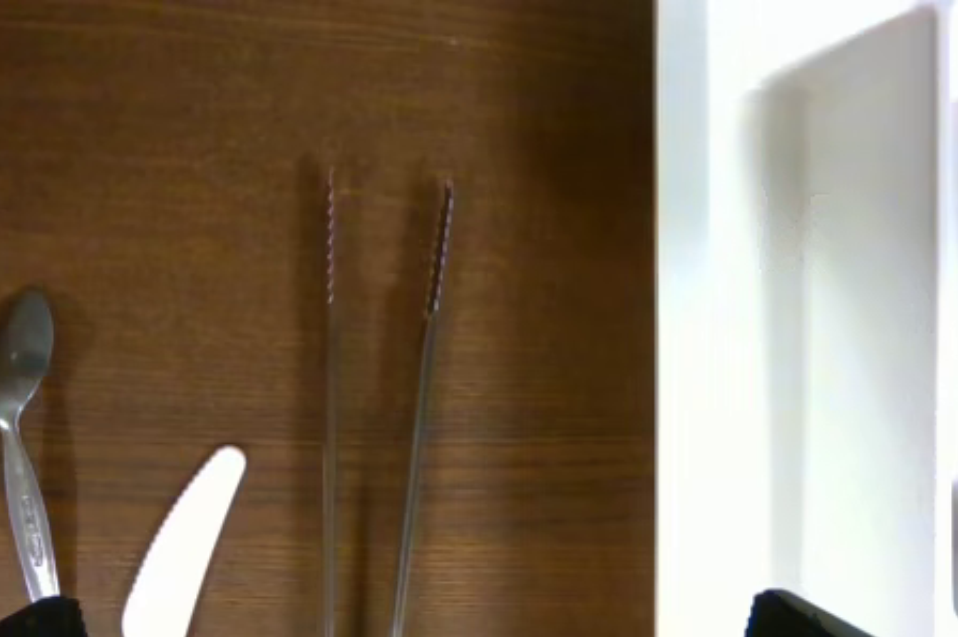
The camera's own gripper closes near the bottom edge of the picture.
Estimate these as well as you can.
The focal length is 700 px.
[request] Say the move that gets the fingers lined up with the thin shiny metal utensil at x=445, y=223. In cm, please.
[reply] To line the gripper up with the thin shiny metal utensil at x=445, y=223, it should move 0.9 centimeters to the right and 1.5 centimeters up.
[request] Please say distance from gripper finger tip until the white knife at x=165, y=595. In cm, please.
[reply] The white knife at x=165, y=595 sits 17.1 centimeters from the gripper's fingertips.
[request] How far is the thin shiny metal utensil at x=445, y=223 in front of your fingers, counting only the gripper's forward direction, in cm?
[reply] Depth-wise, along the approach, the thin shiny metal utensil at x=445, y=223 lies in front of the fingers by 17.8 centimeters.
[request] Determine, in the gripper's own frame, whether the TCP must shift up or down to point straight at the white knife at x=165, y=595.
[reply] In the gripper's frame, the vertical direction toward the white knife at x=165, y=595 is down.
